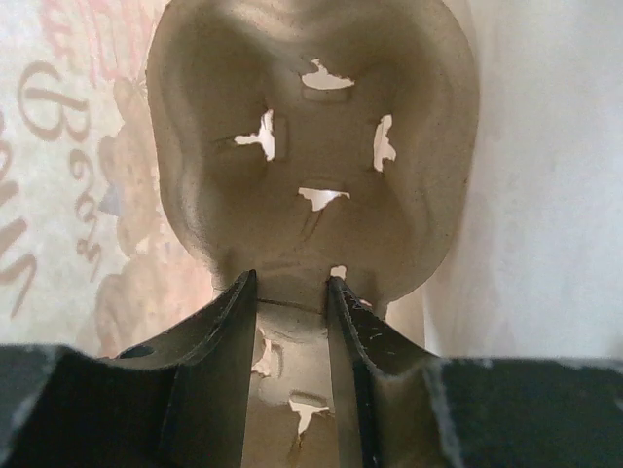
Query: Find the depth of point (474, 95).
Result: about 10.6 centimetres
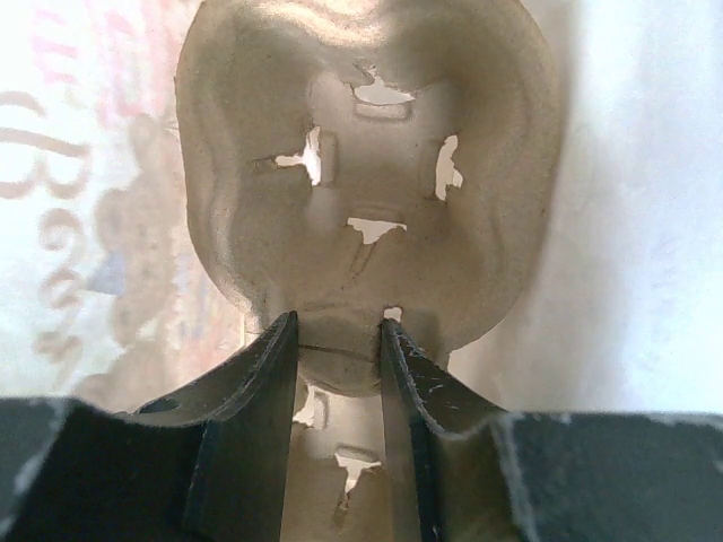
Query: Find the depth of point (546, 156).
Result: about 11.0 centimetres
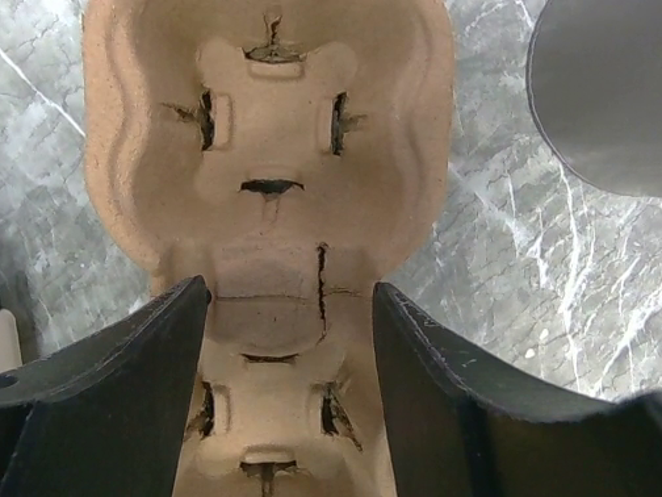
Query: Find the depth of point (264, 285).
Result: about 15.3 centimetres
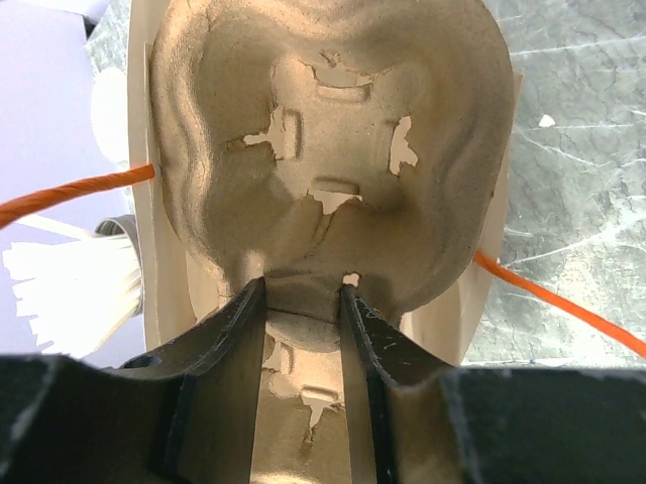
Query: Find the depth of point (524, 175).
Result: about 28.9 centimetres
